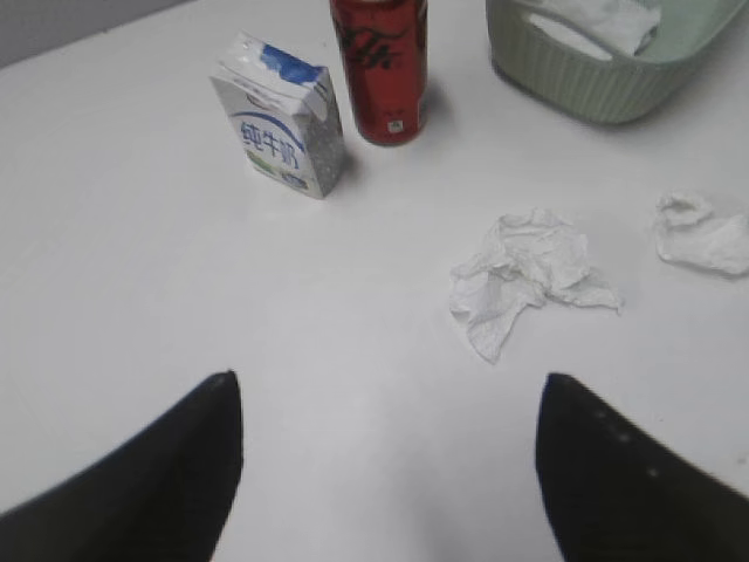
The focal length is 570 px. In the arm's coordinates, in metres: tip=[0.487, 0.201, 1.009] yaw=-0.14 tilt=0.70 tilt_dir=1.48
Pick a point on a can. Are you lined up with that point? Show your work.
Can: at (380, 34)
Where the gripper would land if lowered straight down: (396, 453)
Error right in the image ≈ -0.008 m
Error up in the image ≈ 0.221 m
Image right, in the arm's axes = (cos(yaw), sin(yaw)) = (cos(-0.14), sin(-0.14)) = (0.990, -0.140)
Image up, in the arm's axes = (-sin(yaw), cos(yaw)) = (0.140, 0.990)
Move = error right · image right + error up · image up = -0.008 · (0.990, -0.140) + 0.221 · (0.140, 0.990) = (0.023, 0.220) m
Target = tip + move = (0.487, 0.201) + (0.023, 0.220) = (0.510, 0.421) m
Length of the move = √(0.023² + 0.220²) = 0.221 m
Lined up (within 0.02 m)? 0.221 ≥ 0.02, so no
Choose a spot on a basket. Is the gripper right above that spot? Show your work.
Basket: at (614, 90)
Where the gripper would land if lowered straight down: (396, 453)
Error right in the image ≈ 0.140 m
Error up in the image ≈ 0.221 m
Image right, in the arm's axes = (cos(yaw), sin(yaw)) = (cos(-0.14), sin(-0.14)) = (0.990, -0.140)
Image up, in the arm's axes = (-sin(yaw), cos(yaw)) = (0.140, 0.990)
Move = error right · image right + error up · image up = 0.140 · (0.990, -0.140) + 0.221 · (0.140, 0.990) = (0.170, 0.199) m
Target = tip + move = (0.487, 0.201) + (0.170, 0.199) = (0.657, 0.400) m
Length of the move = √(0.170² + 0.199²) = 0.262 m
Lined up (within 0.02 m)? 0.262 ≥ 0.02, so no
